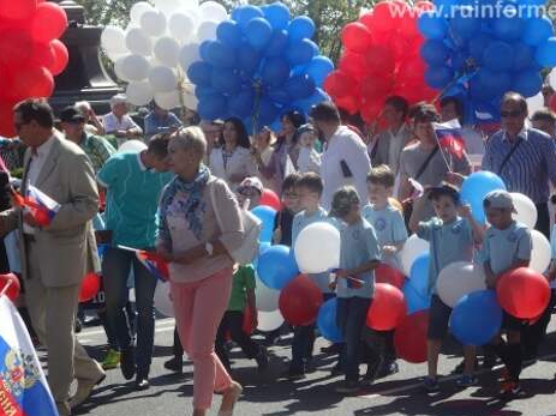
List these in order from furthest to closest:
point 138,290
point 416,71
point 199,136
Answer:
point 416,71 > point 138,290 > point 199,136

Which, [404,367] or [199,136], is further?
[404,367]

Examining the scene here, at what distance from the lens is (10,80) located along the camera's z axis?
12059 mm

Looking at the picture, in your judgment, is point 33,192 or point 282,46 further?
point 282,46

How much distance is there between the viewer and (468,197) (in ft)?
35.4

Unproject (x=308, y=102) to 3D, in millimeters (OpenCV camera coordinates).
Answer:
(308, -1085, 15427)

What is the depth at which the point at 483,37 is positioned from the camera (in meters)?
14.2

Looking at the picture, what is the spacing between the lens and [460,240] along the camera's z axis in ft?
33.8

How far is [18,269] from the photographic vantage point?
12.6m

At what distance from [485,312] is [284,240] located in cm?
311

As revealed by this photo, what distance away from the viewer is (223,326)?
10.7 meters

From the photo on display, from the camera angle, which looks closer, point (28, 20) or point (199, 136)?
point (199, 136)

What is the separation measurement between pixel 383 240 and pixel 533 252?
1.22m

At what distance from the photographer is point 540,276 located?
9.68 metres

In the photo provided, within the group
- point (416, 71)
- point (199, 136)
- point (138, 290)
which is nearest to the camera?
point (199, 136)

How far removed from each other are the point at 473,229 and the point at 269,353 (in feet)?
7.38

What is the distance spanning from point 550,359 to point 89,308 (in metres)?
4.69

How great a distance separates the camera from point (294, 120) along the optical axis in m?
14.2

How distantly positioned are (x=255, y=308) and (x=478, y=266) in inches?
69.7

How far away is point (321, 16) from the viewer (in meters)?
41.6

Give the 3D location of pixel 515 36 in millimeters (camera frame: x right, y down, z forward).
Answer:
(2247, -1623, 14209)

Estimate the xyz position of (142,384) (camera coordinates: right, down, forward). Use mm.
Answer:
(-931, 1211, 10323)

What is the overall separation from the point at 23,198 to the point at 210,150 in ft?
20.7
